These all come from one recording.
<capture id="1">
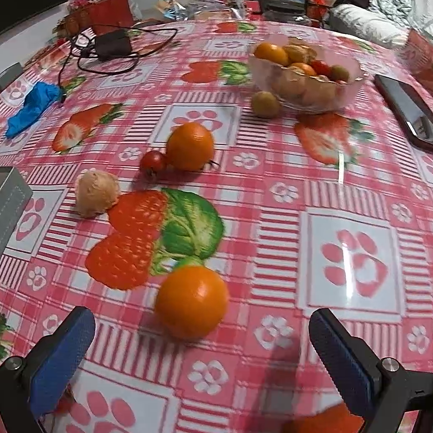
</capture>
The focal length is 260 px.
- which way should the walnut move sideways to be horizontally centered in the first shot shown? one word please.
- right
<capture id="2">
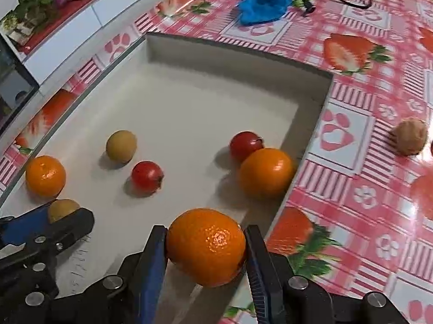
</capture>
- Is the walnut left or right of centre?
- right
